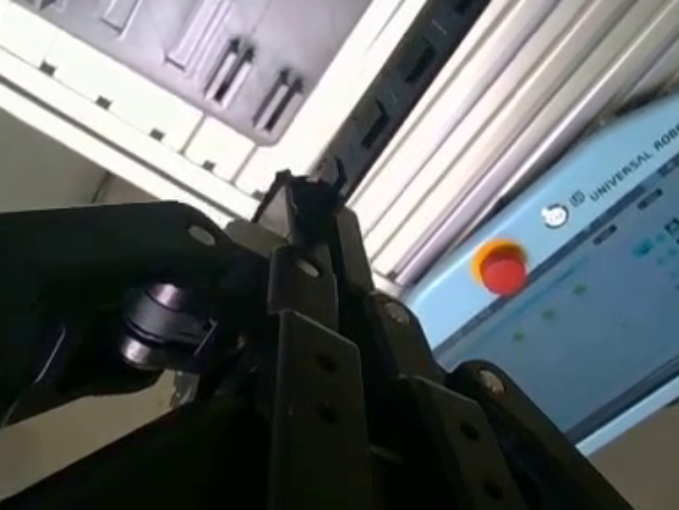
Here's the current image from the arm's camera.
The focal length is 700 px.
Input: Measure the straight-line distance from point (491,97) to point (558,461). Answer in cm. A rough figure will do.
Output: 39 cm.
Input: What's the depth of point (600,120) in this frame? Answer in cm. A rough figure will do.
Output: 48 cm.
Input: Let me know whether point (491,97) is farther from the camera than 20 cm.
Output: Yes.
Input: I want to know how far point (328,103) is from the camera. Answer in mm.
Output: 457 mm.
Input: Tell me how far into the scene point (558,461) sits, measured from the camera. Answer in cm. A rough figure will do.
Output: 10 cm.
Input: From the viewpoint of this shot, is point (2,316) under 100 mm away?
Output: Yes.
